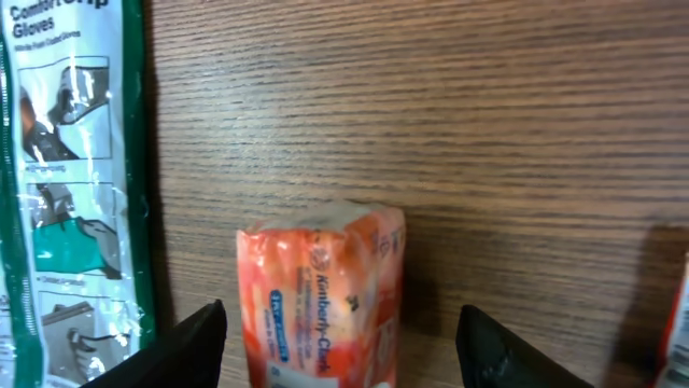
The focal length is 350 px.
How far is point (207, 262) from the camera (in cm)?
13.7
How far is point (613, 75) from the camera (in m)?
0.09
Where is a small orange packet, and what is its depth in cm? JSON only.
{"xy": [319, 258], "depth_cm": 6.9}
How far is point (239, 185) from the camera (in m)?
0.13
